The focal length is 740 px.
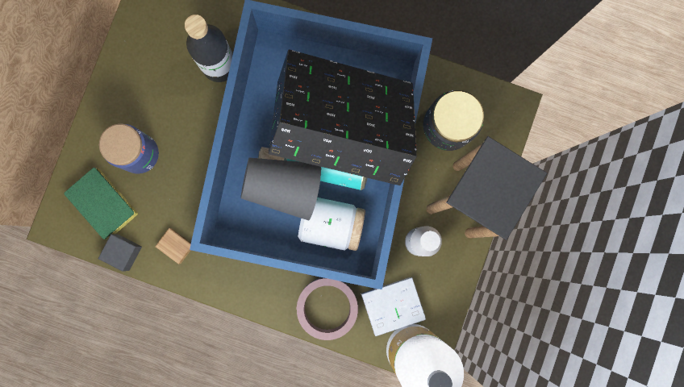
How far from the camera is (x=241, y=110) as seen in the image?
1.272 metres

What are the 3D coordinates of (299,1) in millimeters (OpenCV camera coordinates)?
(-97, -438, 1698)

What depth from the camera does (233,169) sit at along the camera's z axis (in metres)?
1.264

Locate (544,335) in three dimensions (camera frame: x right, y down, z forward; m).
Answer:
(0.368, 0.259, 1.356)

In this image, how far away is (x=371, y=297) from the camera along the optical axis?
1228mm

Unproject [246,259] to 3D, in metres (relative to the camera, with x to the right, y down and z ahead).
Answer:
(-0.146, 0.100, 1.137)

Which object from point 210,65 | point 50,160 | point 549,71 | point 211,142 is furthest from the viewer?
point 549,71

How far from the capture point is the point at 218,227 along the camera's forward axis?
1257 mm

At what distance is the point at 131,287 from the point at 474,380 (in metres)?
1.026

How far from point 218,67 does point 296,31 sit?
152mm

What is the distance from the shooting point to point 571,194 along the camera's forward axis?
4.920ft

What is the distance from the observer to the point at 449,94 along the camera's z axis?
118.4cm

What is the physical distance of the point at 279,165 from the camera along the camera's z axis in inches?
43.92

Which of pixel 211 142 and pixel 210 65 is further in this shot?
pixel 211 142

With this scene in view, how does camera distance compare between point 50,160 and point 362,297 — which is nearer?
point 362,297

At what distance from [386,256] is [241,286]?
10.59 inches

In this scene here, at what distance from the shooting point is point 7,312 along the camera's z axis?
2139 mm

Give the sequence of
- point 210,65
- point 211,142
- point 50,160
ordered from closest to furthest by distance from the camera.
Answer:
1. point 210,65
2. point 211,142
3. point 50,160

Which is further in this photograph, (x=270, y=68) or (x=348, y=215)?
(x=270, y=68)

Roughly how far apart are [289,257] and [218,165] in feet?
0.678

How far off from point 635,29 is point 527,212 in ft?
2.685

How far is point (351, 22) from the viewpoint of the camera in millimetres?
1167

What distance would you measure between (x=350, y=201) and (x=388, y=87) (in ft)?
0.749
